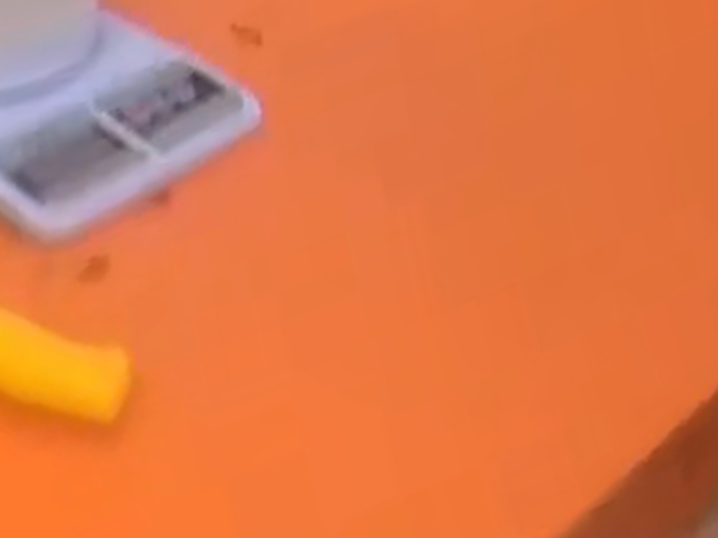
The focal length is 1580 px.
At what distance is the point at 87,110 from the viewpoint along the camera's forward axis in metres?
0.693

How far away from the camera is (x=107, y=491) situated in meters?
0.553

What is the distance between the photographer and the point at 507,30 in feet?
2.570

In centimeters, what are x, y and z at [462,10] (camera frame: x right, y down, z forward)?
(5.3, -13.3, 80.5)

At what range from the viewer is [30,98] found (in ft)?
2.260

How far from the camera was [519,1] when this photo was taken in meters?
0.788

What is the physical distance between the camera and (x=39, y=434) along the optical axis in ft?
1.824

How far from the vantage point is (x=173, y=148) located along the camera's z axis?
0.685 meters

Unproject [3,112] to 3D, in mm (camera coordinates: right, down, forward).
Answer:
(-154, -68, 679)

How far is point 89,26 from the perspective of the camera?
2.399 ft

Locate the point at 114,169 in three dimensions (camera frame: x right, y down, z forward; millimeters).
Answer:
(-102, -42, 655)

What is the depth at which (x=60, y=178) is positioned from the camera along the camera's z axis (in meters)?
0.647
